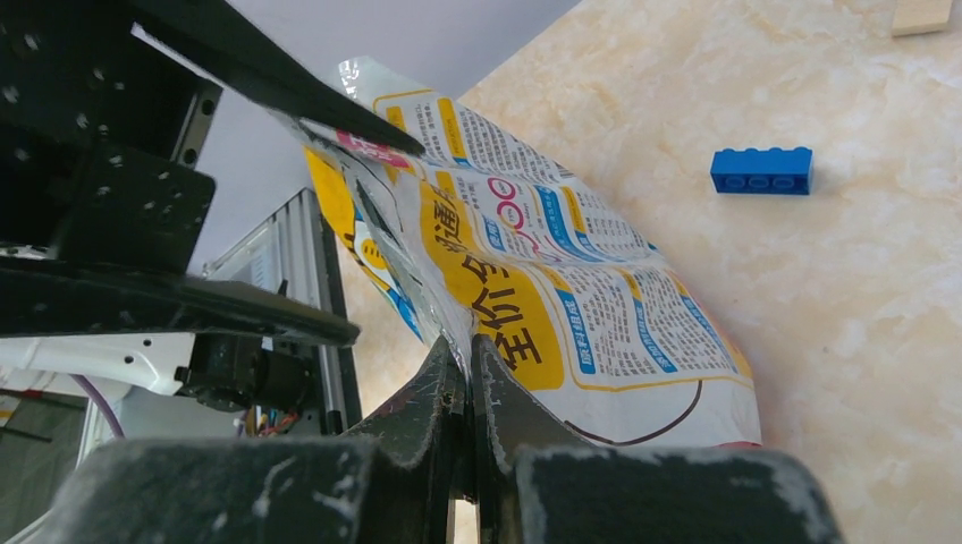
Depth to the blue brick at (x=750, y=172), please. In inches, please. 13.9 in.
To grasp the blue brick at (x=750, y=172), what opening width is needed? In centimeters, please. 3.2 cm.
